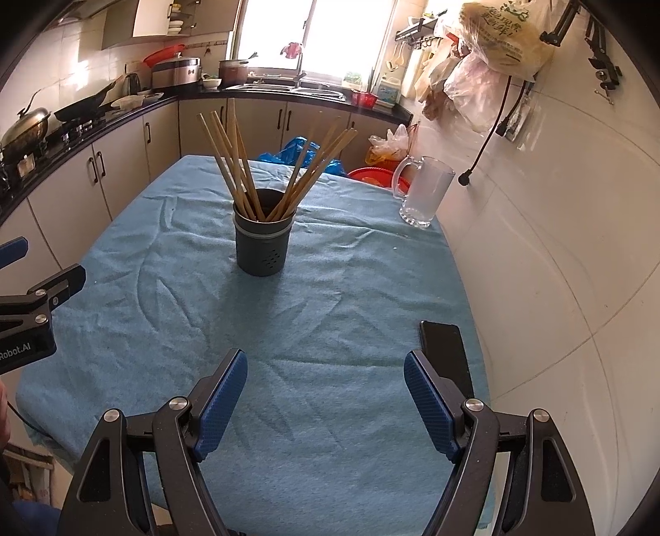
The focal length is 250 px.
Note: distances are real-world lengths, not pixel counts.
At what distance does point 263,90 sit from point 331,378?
5.094 ft

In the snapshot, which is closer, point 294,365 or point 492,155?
point 294,365

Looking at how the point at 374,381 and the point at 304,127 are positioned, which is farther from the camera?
the point at 304,127

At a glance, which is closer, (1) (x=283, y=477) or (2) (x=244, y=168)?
(1) (x=283, y=477)

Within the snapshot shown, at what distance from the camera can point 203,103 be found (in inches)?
43.76

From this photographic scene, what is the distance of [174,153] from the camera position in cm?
129.5

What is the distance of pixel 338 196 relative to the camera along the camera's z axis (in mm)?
549

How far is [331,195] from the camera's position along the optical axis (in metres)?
0.546

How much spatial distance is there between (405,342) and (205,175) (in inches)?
21.70

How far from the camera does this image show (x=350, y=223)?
484mm

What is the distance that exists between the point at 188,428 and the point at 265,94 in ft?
5.134

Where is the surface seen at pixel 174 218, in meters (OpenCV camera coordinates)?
(-0.279, -0.122, 0.396)

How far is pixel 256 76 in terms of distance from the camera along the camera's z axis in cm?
139.1

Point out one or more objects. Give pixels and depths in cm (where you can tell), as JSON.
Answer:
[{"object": "flat black phone-like slab", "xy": [446, 351], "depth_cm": 33.0}, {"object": "clear glass mug", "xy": [425, 193]}]

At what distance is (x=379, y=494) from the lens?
198 millimetres

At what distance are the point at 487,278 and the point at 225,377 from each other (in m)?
0.629

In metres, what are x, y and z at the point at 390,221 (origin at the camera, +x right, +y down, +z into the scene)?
(0.141, -0.137, 0.524)

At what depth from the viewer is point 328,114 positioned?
120.2 cm
